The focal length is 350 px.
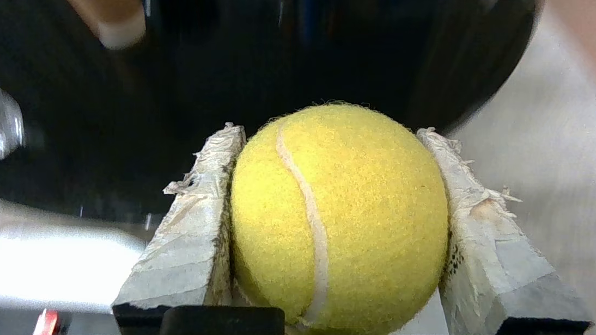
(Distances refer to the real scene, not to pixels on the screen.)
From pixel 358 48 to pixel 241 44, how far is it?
0.14 metres

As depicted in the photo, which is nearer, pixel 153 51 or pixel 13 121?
pixel 13 121

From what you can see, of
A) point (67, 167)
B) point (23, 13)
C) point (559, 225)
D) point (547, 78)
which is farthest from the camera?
point (547, 78)

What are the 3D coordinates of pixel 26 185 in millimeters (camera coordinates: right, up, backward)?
(-255, -17, -327)

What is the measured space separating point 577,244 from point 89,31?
0.94 metres

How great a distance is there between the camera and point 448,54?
400 mm

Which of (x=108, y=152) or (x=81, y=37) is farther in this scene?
(x=81, y=37)

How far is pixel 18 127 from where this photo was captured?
354 mm

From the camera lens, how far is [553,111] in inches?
34.52

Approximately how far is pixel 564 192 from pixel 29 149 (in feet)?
3.16

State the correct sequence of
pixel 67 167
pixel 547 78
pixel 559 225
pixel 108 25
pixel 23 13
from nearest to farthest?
pixel 67 167 < pixel 108 25 < pixel 23 13 < pixel 559 225 < pixel 547 78

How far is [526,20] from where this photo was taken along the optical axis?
42.3 cm

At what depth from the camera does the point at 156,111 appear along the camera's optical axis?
1.209 ft

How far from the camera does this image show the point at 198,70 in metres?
0.40

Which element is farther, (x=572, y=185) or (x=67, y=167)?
(x=572, y=185)

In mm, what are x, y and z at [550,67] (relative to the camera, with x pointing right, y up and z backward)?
(695, 277, -948)

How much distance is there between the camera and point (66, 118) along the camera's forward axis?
36.5 centimetres

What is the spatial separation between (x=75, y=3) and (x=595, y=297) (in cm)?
96.8

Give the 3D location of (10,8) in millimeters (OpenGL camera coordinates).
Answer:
(-378, 208, -451)

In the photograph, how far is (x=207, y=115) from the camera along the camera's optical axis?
36.6 cm

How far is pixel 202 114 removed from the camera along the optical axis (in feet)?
1.20

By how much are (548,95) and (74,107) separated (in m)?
1.05

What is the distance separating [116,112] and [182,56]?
99mm
